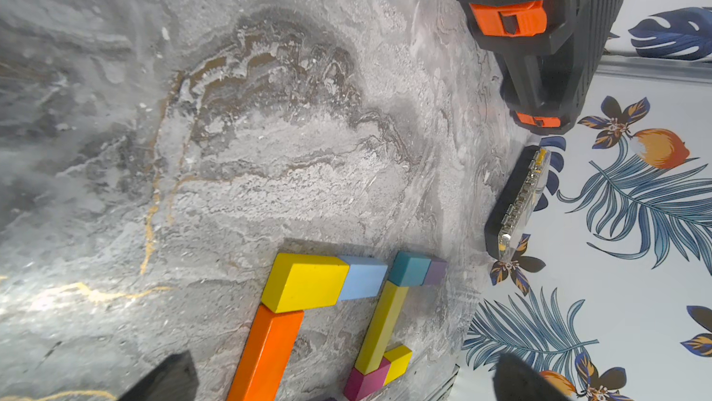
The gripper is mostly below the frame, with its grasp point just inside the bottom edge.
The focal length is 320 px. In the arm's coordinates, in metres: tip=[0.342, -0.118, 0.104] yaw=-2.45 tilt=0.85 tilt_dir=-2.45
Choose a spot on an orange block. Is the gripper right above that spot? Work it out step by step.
Orange block: pixel (261, 377)
Where the gripper would land: (196, 246)
Gap right in the picture ≈ 0.014 m
Gap up in the picture ≈ -0.092 m
Picture right, in the arm's axes = (cos(yaw), sin(yaw)) = (cos(-2.45), sin(-2.45)) = (-0.770, -0.638)
Picture up, in the arm's axes = (-sin(yaw), cos(yaw)) = (0.638, -0.770)
Move = gap right · picture right + gap up · picture up = 0.014 · (-0.770, -0.638) + (-0.092) · (0.638, -0.770) = (-0.069, 0.062) m
Goal = tip + move = (0.342, -0.118) + (-0.069, 0.062) = (0.273, -0.056) m
Distance to move = √((-0.069)² + 0.062²) = 0.093 m
Lined up (within 0.02 m)? 0.093 ≥ 0.02, so no
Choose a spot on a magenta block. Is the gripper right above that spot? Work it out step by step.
Magenta block: pixel (366, 383)
Where the gripper would land: (196, 246)
Gap right in the picture ≈ 0.122 m
Gap up in the picture ≈ -0.218 m
Picture right, in the arm's axes = (cos(yaw), sin(yaw)) = (cos(-2.45), sin(-2.45)) = (-0.770, -0.638)
Picture up, in the arm's axes = (-sin(yaw), cos(yaw)) = (0.638, -0.770)
Move = gap right · picture right + gap up · picture up = 0.122 · (-0.770, -0.638) + (-0.218) · (0.638, -0.770) = (-0.233, 0.090) m
Goal = tip + move = (0.342, -0.118) + (-0.233, 0.090) = (0.109, -0.028) m
Distance to move = √((-0.233)² + 0.090²) = 0.250 m
Lined up (within 0.02 m)? 0.250 ≥ 0.02, so no
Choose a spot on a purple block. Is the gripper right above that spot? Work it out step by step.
Purple block: pixel (437, 270)
Where the gripper would land: (196, 246)
Gap right in the picture ≈ 0.255 m
Gap up in the picture ≈ -0.164 m
Picture right, in the arm's axes = (cos(yaw), sin(yaw)) = (cos(-2.45), sin(-2.45)) = (-0.770, -0.638)
Picture up, in the arm's axes = (-sin(yaw), cos(yaw)) = (0.638, -0.770)
Move = gap right · picture right + gap up · picture up = 0.255 · (-0.770, -0.638) + (-0.164) · (0.638, -0.770) = (-0.301, -0.036) m
Goal = tip + move = (0.342, -0.118) + (-0.301, -0.036) = (0.041, -0.154) m
Distance to move = √((-0.301)² + (-0.036)²) = 0.303 m
Lined up (within 0.02 m)? 0.303 ≥ 0.02, so no
